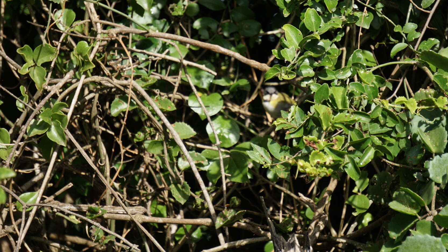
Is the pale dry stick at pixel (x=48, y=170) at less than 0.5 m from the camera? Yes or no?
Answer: No
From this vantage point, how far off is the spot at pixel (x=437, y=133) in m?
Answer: 0.93
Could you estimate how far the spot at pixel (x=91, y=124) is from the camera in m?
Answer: 1.22
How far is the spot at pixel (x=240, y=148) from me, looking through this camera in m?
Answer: 1.23
